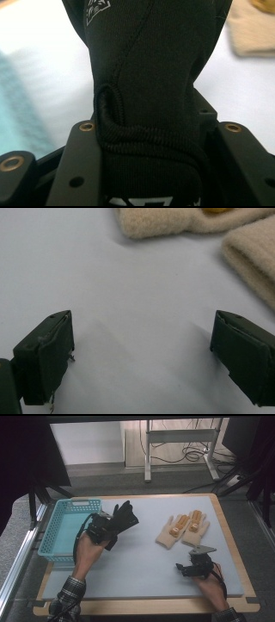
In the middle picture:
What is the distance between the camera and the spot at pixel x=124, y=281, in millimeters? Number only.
129
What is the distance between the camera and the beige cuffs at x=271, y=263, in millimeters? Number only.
117
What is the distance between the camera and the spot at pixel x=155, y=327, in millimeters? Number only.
113
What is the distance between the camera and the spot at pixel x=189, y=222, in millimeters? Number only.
144
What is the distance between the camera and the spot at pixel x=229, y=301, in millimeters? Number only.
126
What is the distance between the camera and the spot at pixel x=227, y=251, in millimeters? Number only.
135
